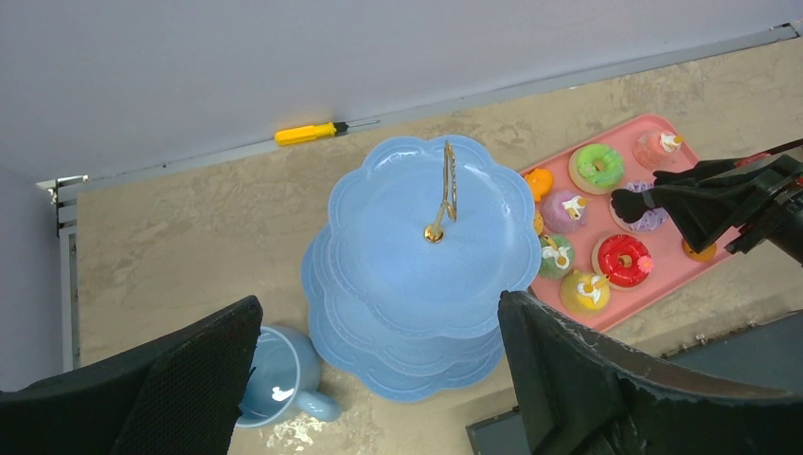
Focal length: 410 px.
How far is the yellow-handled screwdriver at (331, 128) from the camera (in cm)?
56.7
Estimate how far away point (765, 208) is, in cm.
33.8
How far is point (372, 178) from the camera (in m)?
0.314
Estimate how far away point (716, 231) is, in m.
0.380
